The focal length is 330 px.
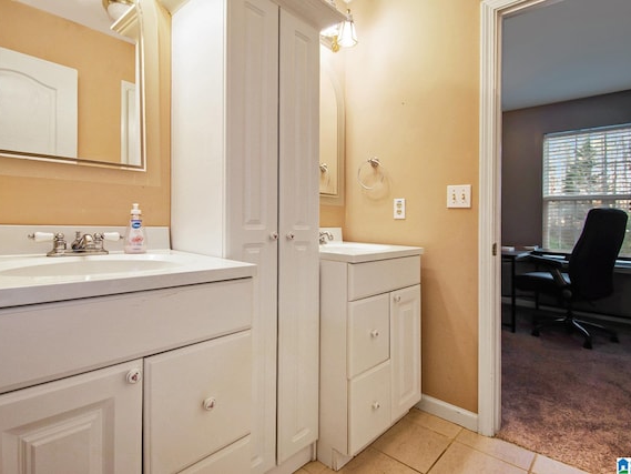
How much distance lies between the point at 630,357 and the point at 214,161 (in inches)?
129

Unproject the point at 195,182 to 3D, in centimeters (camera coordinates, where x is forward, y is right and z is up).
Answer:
(116, -42, 19)

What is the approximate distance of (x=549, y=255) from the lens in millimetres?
3557

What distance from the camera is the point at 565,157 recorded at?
3.80 metres

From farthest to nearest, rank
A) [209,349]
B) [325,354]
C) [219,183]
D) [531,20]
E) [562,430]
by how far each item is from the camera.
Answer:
[531,20], [562,430], [325,354], [219,183], [209,349]

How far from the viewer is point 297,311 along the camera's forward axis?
49.8 inches

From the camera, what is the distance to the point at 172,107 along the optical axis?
130 cm

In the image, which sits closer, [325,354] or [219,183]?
[219,183]

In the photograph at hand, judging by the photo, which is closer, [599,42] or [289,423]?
[289,423]

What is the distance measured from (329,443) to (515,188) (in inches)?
153

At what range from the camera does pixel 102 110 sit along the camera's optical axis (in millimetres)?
1153

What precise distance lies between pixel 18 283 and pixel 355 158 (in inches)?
69.0

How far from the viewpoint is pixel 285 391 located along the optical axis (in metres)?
1.22

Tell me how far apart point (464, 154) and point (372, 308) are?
0.88 m

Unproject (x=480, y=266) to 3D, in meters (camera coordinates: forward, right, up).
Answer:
(1.58, 0.77, -0.14)

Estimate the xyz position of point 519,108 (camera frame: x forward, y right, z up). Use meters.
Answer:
(4.03, 2.41, 1.52)

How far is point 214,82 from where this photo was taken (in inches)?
42.7

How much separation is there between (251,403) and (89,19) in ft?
4.49

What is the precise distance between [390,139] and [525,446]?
1593 millimetres

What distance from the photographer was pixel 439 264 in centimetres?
173

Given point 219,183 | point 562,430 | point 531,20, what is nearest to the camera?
point 219,183

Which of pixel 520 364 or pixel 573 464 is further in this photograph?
pixel 520 364

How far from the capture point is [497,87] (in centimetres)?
154
